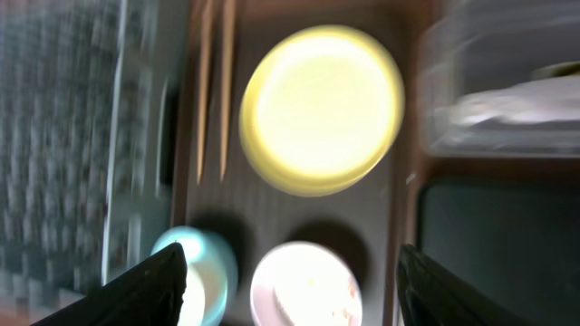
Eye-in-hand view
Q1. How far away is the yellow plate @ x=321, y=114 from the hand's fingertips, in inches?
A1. About 10.8 inches

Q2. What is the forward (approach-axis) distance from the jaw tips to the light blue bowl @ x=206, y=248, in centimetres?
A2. About 20.2 centimetres

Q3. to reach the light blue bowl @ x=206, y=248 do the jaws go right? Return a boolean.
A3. False

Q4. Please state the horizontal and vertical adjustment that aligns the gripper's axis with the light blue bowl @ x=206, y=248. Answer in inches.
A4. Left: 3.9 inches, down: 6.6 inches

